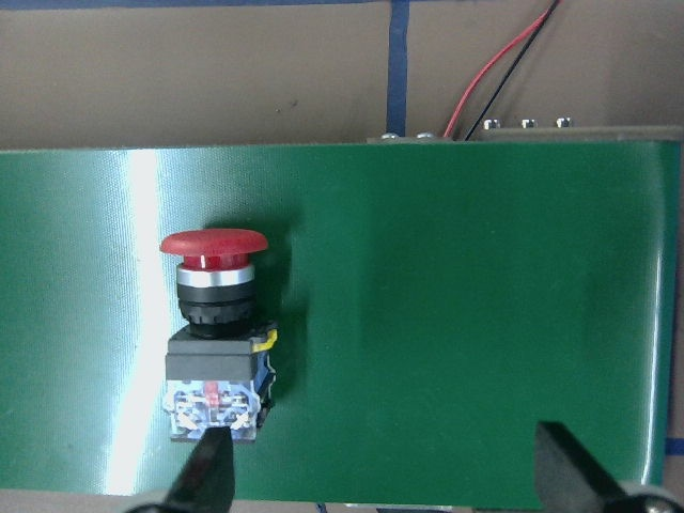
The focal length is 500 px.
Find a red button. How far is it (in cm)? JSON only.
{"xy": [212, 248], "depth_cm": 18.2}
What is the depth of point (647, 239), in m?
0.196
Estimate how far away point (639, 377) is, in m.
0.200
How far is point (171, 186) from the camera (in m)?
0.206
